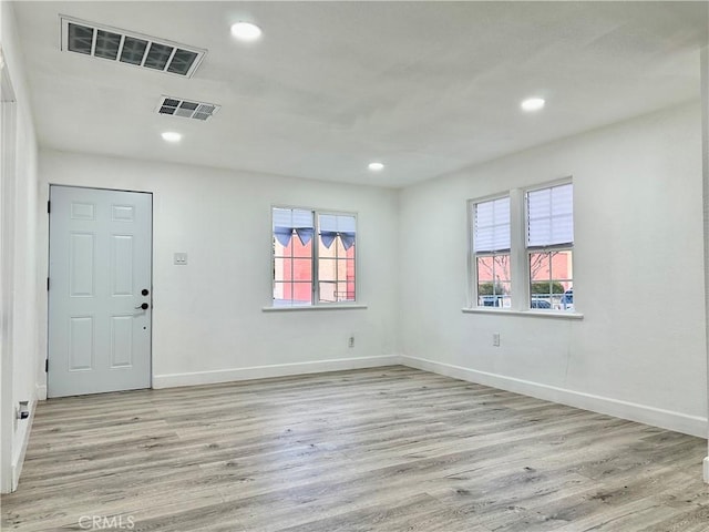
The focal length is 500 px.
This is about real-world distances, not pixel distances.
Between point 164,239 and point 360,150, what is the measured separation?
238 cm

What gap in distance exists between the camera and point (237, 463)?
10.1 ft

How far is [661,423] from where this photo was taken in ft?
12.5

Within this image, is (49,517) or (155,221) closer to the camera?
(49,517)

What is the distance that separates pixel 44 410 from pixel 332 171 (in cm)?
379

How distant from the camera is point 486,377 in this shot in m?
5.43

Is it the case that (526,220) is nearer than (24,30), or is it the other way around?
(24,30)

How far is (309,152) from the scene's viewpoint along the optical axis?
5105 mm

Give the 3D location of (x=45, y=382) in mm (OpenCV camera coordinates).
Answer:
(-3022, 1145, 4867)

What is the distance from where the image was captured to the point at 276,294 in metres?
6.11

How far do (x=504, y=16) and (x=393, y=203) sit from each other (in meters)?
4.49

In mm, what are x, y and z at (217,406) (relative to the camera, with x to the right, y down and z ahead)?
(-1257, 1288, 4566)

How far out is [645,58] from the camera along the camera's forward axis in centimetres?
300

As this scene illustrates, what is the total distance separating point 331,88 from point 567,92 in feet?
5.51

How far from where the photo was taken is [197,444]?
3461 mm

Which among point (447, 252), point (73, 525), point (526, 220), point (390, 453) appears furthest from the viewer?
point (447, 252)

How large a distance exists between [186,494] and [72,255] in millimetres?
3399

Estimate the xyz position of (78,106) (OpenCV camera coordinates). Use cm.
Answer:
(-211, -122, 380)

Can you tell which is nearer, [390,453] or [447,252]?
[390,453]

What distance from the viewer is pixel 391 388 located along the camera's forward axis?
5316 mm

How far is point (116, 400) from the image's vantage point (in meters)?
4.80

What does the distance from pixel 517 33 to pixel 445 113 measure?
1.27 meters

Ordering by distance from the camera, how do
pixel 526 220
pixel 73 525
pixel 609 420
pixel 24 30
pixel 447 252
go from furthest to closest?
pixel 447 252 → pixel 526 220 → pixel 609 420 → pixel 24 30 → pixel 73 525
